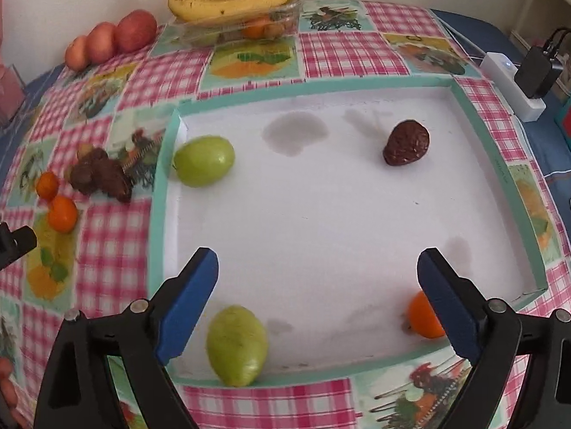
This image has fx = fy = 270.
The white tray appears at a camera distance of 192mm.
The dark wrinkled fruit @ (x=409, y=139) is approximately 33mm in width.
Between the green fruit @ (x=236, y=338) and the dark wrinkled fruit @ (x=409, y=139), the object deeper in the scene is the dark wrinkled fruit.
